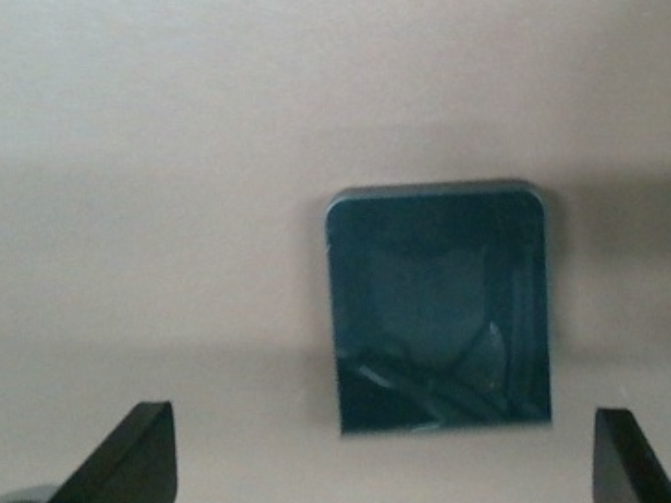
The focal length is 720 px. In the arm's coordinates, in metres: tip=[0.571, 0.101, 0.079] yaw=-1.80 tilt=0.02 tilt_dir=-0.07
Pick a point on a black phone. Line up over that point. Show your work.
Black phone: at (441, 304)
Going straight down, the gripper lands at: (404, 319)
Error right in the picture ≈ 0.013 m
Error up in the picture ≈ 0.005 m
Picture right, in the arm's axes = (cos(yaw), sin(yaw)) = (cos(-1.80), sin(-1.80)) = (-0.227, -0.974)
Picture up, in the arm's axes = (-sin(yaw), cos(yaw)) = (0.974, -0.227)
Move = error right × picture right + error up × picture up = 0.013 × (-0.227, -0.974) + 0.005 × (0.974, -0.227) = (0.002, -0.014) m
New position = tip + move = (0.571, 0.101) + (0.002, -0.014) = (0.573, 0.087) m
Length of the move = √(0.002² + (-0.014)²) = 0.014 m
Lined up to begin with (within 0.02 m)? 0.014 < 0.02, so yes
